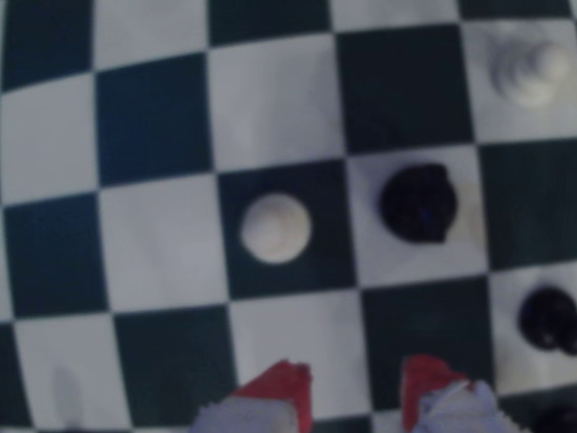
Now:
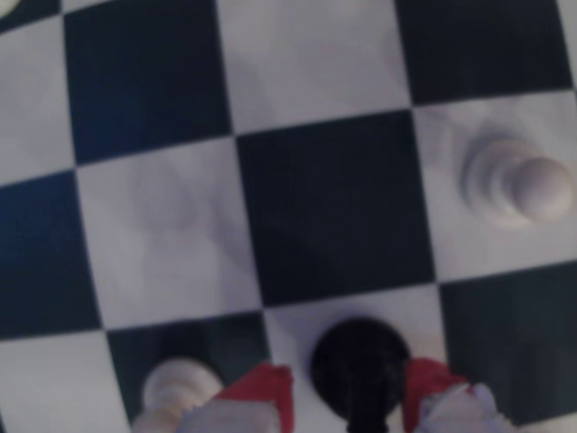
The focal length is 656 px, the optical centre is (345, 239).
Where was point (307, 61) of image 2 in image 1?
out of view
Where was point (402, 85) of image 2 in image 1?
[453, 7]
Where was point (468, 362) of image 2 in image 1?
[500, 208]
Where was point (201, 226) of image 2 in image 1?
[305, 94]
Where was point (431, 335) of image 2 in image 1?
[472, 184]
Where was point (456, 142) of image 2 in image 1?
[489, 47]
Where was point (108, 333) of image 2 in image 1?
[221, 175]
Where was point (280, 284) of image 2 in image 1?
[361, 138]
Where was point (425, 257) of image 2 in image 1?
[467, 123]
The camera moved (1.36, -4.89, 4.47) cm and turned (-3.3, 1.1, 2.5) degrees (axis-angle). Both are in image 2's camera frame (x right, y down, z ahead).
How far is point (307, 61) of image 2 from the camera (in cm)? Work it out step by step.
Match in image 1: out of view, so can't triangulate
Estimated depth ≈ 13.3 cm
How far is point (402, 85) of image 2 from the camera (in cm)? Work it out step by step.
Match in image 1: (453, 7)
Lens distortion: too large to triangulate
Estimated depth ≈ 13.3 cm
